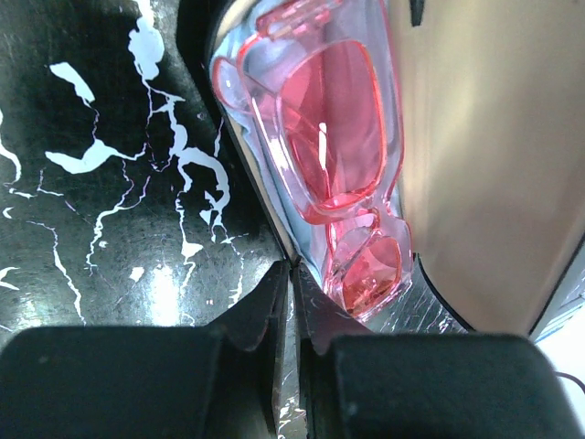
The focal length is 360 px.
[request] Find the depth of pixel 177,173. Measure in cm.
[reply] 11.5
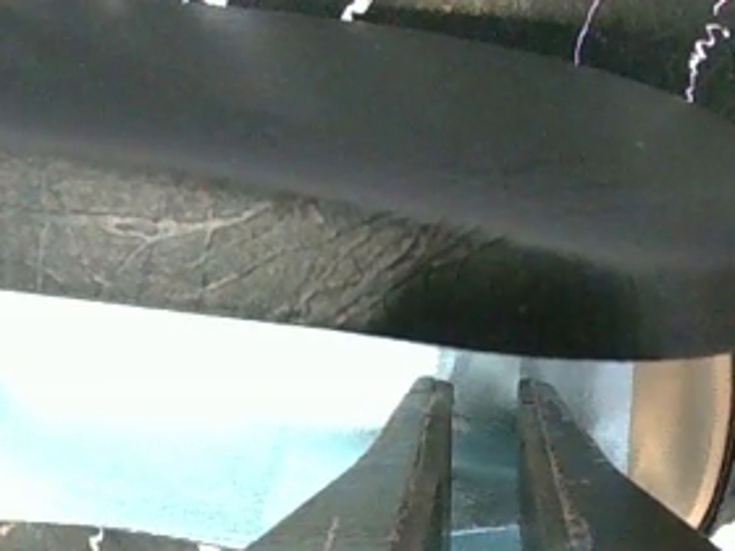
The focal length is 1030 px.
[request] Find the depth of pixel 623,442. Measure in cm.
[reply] 14.3
